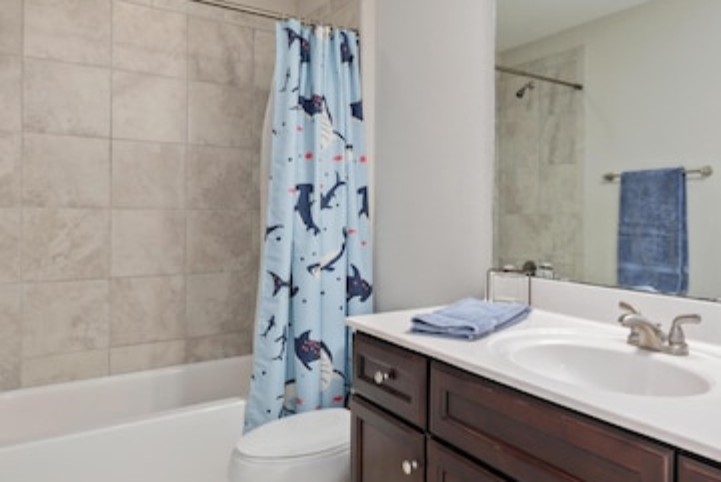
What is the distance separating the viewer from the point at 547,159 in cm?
168

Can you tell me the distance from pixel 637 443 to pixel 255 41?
2.89 metres

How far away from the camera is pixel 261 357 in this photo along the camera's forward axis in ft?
7.72

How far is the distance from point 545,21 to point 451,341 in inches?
41.5

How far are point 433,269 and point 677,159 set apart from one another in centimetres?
104

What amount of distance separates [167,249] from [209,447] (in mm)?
1045

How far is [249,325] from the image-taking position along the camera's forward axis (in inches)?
126

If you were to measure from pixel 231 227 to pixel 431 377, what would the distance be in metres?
2.07

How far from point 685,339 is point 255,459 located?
1332mm

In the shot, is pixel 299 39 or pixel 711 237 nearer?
pixel 711 237

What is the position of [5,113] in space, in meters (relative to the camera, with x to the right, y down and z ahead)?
(-1.47, -0.55, 2.70)

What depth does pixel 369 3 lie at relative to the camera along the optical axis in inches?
99.5

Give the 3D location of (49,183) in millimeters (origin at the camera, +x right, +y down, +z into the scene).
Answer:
(-1339, -263, 2777)

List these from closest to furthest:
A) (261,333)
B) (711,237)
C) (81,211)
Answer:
(711,237)
(261,333)
(81,211)

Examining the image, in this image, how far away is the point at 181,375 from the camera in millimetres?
2967

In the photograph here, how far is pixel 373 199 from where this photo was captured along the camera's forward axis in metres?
2.56

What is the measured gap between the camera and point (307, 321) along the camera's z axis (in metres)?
2.37

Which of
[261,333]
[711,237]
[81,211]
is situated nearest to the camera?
[711,237]

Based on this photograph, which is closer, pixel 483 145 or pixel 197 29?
pixel 483 145

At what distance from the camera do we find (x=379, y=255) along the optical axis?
8.23ft

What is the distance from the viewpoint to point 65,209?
2.80m

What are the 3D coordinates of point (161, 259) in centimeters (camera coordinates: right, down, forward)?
(-94, 8, 299)

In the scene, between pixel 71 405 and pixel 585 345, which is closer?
pixel 585 345
